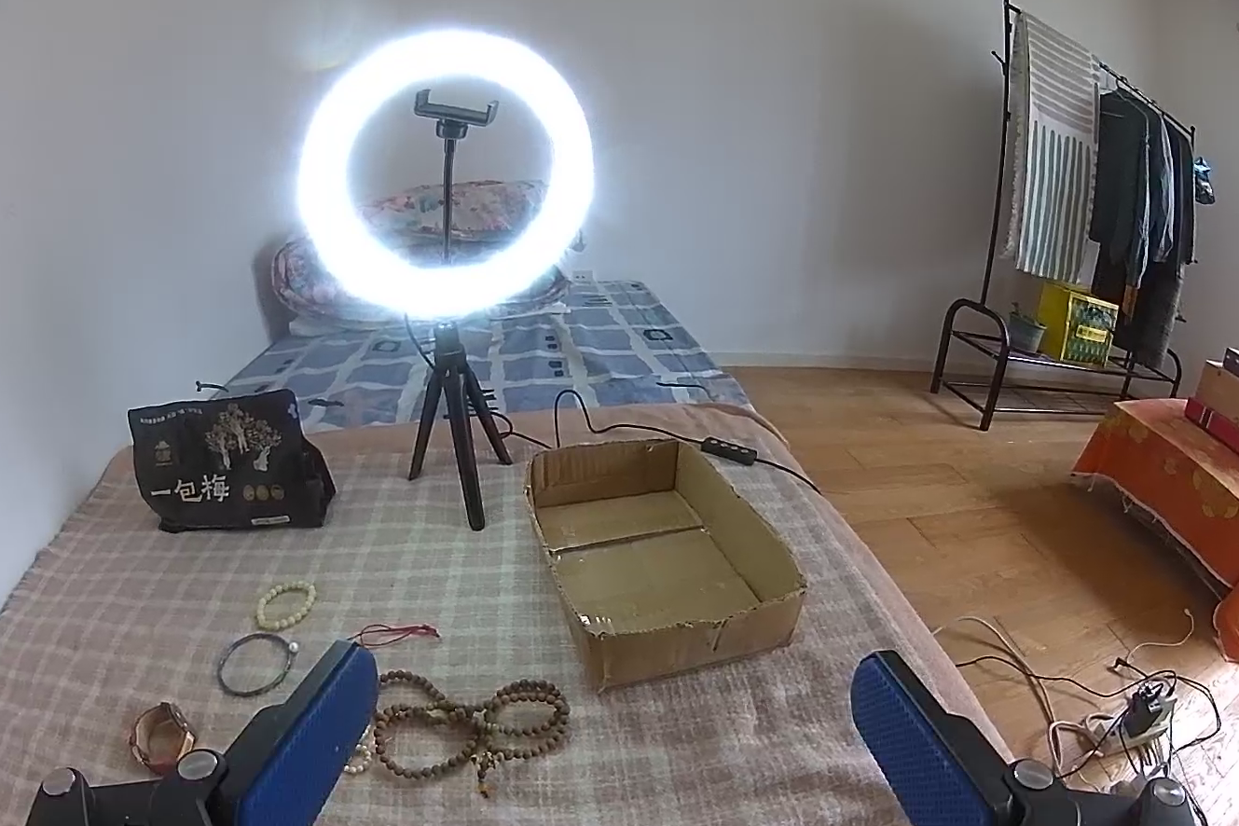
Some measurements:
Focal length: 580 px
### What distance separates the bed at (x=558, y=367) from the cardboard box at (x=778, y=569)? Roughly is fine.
0.68 metres.

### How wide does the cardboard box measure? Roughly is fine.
0.19 metres.

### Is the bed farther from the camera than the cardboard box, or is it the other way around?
The bed.

